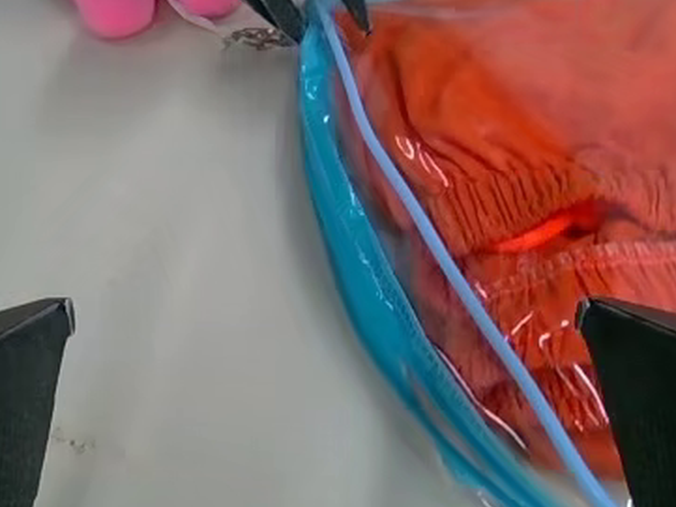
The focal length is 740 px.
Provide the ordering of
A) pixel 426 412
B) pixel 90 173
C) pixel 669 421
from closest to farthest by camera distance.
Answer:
pixel 669 421 → pixel 426 412 → pixel 90 173

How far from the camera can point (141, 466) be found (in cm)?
21.2

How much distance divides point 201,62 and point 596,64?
0.168m

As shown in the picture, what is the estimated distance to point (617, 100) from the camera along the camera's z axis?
244mm

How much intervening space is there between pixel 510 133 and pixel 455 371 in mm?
76

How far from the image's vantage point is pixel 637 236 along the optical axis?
0.204 meters

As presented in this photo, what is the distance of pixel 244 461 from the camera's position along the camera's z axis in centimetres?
21.2

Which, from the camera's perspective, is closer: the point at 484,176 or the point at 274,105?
the point at 484,176

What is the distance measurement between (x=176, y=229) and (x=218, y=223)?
0.051ft

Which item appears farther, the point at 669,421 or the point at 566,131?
the point at 566,131

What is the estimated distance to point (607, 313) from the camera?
0.101 metres

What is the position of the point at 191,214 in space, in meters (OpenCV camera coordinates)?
(-0.055, -0.015, 0.275)

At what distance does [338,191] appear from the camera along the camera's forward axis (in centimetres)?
24.0

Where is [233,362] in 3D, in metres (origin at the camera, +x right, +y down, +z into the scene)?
(-0.034, 0.035, 0.233)

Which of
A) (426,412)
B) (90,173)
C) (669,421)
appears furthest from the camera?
(90,173)

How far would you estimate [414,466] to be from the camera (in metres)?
0.208

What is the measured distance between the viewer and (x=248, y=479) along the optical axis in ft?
0.682

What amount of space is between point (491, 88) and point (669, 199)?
66 mm

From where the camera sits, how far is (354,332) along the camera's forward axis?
235mm

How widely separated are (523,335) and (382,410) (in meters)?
0.048

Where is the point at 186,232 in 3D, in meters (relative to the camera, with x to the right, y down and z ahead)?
(-0.056, -0.008, 0.269)

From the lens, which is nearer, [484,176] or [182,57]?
[484,176]

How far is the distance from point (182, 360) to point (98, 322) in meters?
0.035
